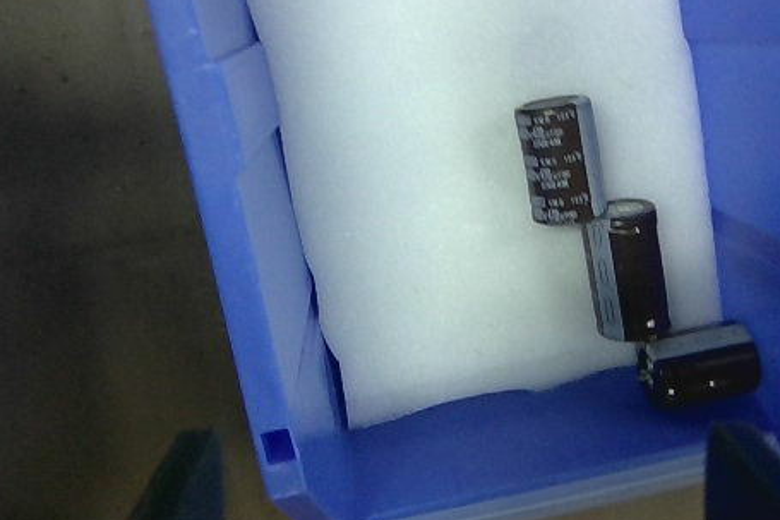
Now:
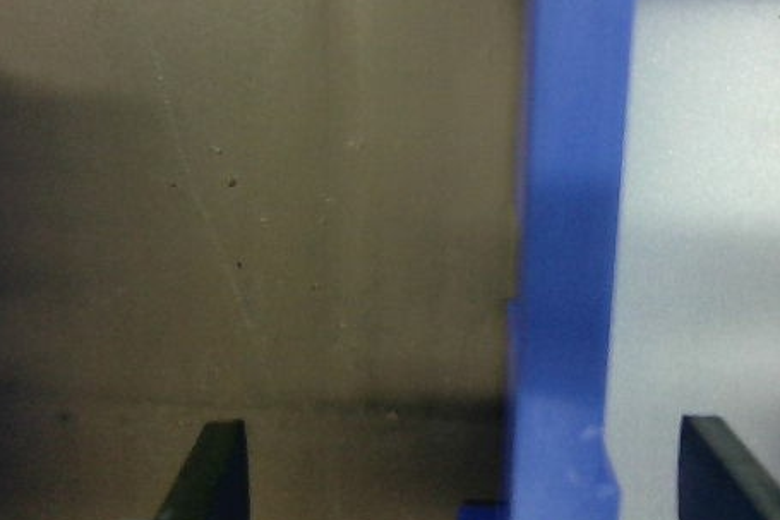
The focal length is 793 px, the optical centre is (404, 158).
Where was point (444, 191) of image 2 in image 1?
hidden
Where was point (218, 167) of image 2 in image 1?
[51, 69]
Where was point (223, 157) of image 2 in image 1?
[53, 61]
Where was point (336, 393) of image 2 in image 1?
[178, 218]
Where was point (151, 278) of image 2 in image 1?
[23, 164]
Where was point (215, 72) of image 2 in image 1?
[32, 1]
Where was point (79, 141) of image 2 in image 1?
out of view
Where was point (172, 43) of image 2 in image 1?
out of view
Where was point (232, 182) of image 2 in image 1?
[64, 79]
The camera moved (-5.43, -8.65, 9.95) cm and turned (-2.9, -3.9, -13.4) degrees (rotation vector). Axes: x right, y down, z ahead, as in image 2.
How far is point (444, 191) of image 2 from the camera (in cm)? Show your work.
Match in image 1: hidden, so can't triangulate
Depth ≈ 23.4 cm
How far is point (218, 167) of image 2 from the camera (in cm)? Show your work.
Match in image 1: (51, 69)
Lens distortion: small
With the camera's turn undone = (51, 69) rotated by (2.9, 3.9, 13.4) degrees = (144, -41)
Shift in y = -41 − 167 = -208 px
Pixels from centre = -41 − 158 = -199 px
Depth = (focal length × move down − pixels from centre × move ahead) ÷ shift = (793 × (-8.65) − (-199) × 9.95) ÷ (-208) = (-6859.45 − (-1980.05)) ÷ (-208) = -4879.4 ÷ (-208) = 23.5 cm
